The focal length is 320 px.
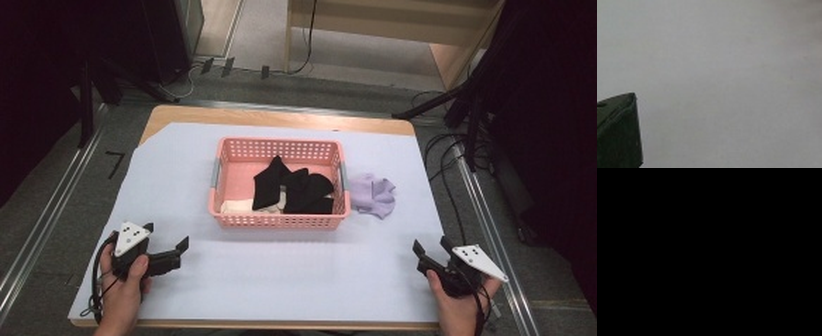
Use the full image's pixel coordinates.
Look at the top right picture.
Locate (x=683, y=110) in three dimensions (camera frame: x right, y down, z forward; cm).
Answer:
(-1.3, 1.4, 16.2)

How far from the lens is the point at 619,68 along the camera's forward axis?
7.22 inches

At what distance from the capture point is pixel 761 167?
138mm

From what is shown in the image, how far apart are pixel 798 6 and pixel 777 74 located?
0.230ft

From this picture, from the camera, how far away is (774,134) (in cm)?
15.0

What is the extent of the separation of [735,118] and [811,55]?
66 mm

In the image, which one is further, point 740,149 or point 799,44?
point 799,44

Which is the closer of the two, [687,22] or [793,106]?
[793,106]

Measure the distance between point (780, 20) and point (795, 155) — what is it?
10.2 centimetres

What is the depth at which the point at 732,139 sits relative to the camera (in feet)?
0.488

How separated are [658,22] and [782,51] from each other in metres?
0.081

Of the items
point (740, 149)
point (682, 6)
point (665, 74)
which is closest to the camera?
point (740, 149)

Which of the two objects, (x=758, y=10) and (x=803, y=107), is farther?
(x=758, y=10)

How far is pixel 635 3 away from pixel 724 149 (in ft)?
0.424

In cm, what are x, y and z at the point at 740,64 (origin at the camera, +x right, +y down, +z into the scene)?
(1.8, -1.1, 18.3)

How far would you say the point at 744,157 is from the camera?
0.468 feet

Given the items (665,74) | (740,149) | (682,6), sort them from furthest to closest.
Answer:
(682,6)
(665,74)
(740,149)

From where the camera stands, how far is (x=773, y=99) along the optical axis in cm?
16.5

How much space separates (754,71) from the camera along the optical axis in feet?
0.586

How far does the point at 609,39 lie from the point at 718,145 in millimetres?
100

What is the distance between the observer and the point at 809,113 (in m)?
0.157

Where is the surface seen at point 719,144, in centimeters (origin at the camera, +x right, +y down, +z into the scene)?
(0.5, 2.8, 14.8)

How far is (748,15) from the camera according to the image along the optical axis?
0.214 meters
